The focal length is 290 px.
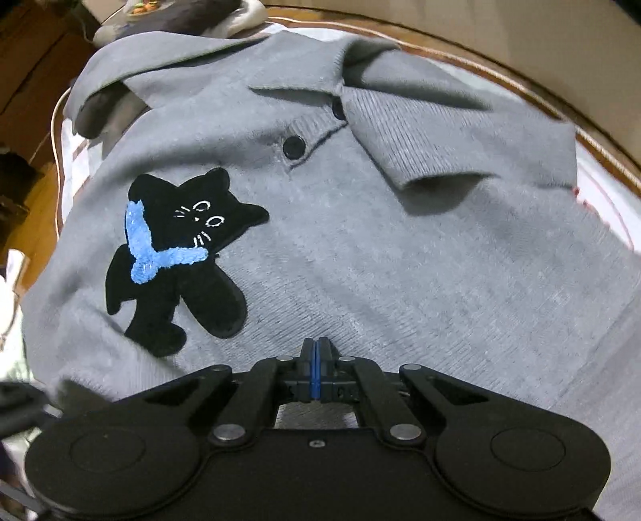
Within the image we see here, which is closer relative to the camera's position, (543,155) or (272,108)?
(543,155)

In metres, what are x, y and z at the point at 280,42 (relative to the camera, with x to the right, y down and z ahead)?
(-0.048, -0.305, 0.291)

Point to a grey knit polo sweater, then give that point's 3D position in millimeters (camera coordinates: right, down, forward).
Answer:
(400, 261), at (49, -12, 172)

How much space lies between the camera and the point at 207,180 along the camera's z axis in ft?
0.757

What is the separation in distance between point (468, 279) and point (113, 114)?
0.550 meters

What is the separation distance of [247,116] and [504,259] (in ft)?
0.736

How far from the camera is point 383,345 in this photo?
160mm

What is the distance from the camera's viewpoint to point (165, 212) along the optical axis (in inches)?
9.01

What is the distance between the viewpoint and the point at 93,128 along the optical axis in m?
0.345

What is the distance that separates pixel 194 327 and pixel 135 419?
145 mm

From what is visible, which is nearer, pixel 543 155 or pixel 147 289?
pixel 543 155

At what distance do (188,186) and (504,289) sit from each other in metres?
0.249

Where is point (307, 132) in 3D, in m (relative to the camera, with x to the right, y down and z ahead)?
(-0.009, -0.117, 0.215)

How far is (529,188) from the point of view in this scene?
0.466 feet

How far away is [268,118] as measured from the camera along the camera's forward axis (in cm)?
21.9

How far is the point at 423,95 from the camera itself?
18.0 centimetres

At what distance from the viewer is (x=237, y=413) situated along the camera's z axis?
6.2 cm
